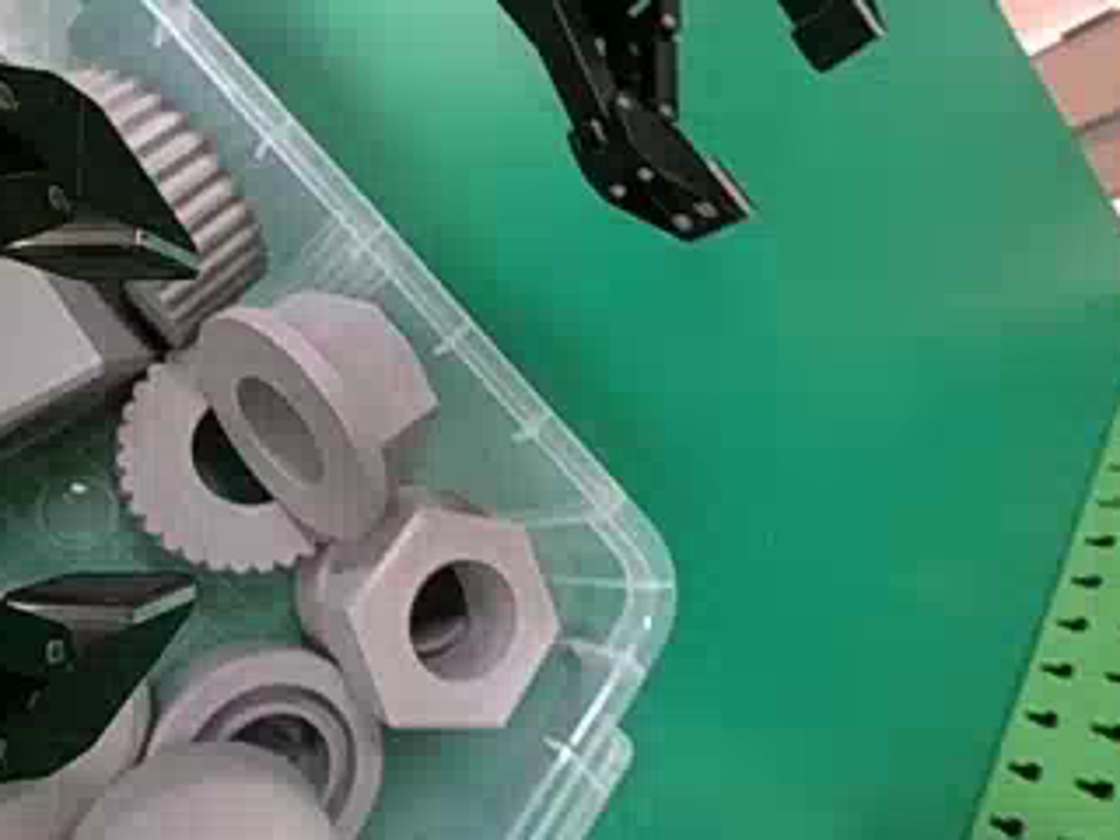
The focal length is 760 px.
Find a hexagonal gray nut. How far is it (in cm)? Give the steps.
Pixel: (393, 631)
Opposite edges: (351, 683), (534, 549)
Size in the image = √((534 - 351)² + (683 - 549)²) = 227 px
True size ≈ 9.5 cm
Distance = focal length · true size / size in the image = 760 · 9.5 / 227 = 31.8 cm
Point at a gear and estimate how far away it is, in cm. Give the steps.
Pixel: (229, 537)
Opposite edges: (134, 401), (250, 568)
Size in the image = √((250 - 134)² + (568 - 401)²) = 203 px
True size ≈ 8.4 cm
Distance = focal length · true size / size in the image = 760 · 8.4 / 203 = 31.4 cm
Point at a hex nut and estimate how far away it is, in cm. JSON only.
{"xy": [323, 400], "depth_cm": 25.4}
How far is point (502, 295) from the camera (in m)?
0.469
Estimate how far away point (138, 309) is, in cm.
32.3
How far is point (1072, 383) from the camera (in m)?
0.789
